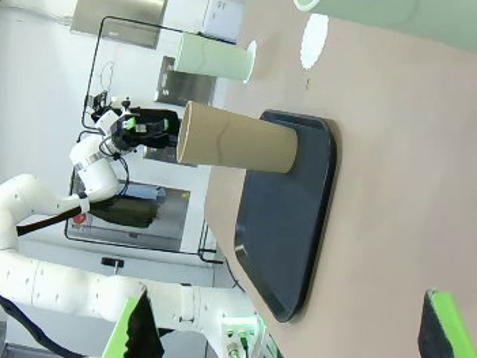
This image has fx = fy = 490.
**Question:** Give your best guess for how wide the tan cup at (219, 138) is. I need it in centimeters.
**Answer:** 7.0 centimeters

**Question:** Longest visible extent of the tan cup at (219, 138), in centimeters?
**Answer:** 16.2 centimeters

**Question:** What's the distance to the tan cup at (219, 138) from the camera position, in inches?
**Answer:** 25.2 inches

